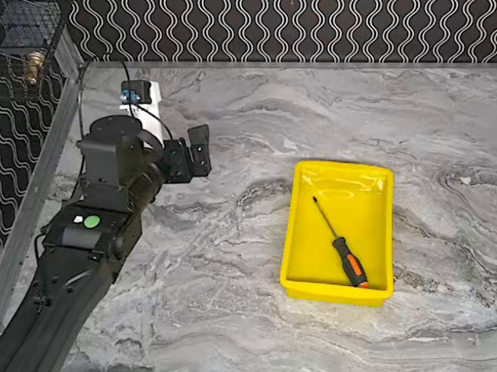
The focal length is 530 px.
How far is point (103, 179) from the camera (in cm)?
57.7
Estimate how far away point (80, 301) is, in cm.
58.4
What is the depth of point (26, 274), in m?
0.922
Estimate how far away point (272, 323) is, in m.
0.870
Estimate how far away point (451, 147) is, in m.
1.091
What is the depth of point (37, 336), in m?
0.463
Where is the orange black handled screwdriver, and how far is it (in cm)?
(354, 266), 89.5 cm
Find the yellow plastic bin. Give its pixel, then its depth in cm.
(358, 202), 100.7 cm
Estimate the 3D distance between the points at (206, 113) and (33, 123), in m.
0.358
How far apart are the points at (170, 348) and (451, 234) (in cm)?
52.2
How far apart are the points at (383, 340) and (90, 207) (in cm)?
51.6
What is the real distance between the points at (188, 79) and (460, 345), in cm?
76.8
